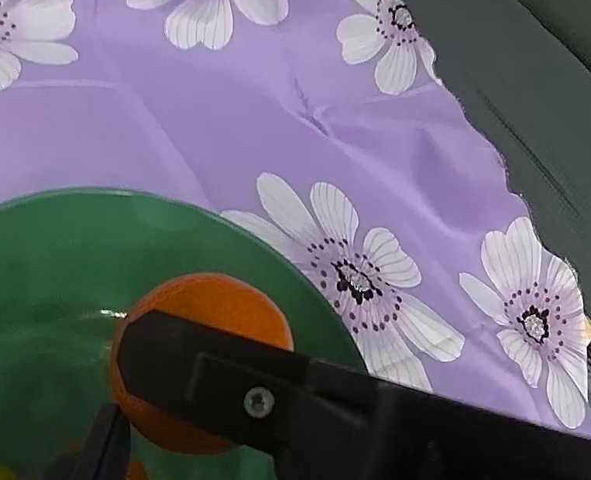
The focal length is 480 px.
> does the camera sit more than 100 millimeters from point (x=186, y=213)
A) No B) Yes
B
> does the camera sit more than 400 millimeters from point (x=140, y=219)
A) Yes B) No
B
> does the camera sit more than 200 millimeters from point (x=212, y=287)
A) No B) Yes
A
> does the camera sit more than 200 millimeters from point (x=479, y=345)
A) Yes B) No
A
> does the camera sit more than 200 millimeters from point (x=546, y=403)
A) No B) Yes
B
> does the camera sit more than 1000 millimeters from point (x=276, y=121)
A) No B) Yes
A
